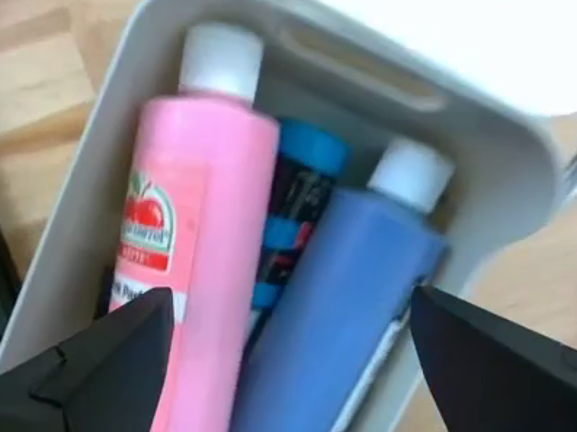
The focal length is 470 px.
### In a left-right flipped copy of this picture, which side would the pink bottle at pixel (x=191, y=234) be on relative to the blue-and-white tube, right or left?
right

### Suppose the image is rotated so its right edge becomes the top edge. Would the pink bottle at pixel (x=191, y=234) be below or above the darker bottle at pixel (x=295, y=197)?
below

